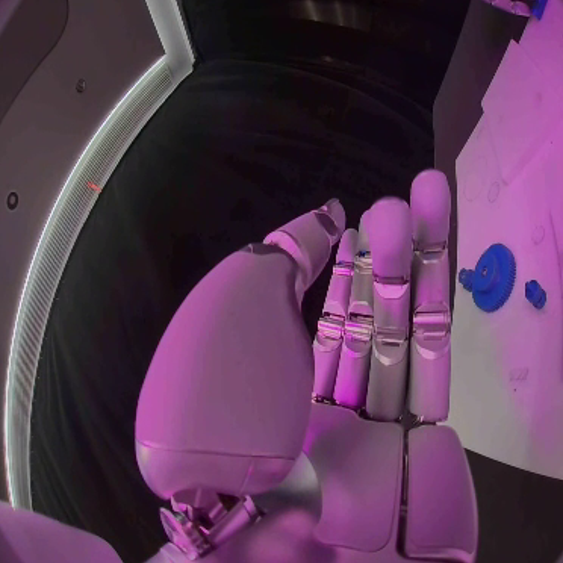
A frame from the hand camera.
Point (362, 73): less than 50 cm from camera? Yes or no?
No.
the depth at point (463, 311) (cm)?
20.4 cm.
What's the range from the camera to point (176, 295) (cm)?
69.8 cm.
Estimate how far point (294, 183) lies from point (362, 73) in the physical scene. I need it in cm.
73.8 cm.
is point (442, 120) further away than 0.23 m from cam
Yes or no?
Yes.
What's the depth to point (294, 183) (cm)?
74.1 cm.
